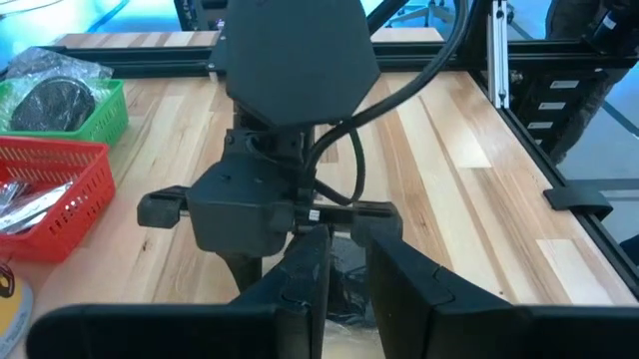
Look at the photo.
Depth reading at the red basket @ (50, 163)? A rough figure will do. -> Approximately 33 centimetres
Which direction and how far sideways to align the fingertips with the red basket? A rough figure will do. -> Left: 29 centimetres
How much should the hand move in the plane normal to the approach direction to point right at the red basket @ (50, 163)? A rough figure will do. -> Left: 29 centimetres; down: 4 centimetres
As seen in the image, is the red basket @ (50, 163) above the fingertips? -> Yes
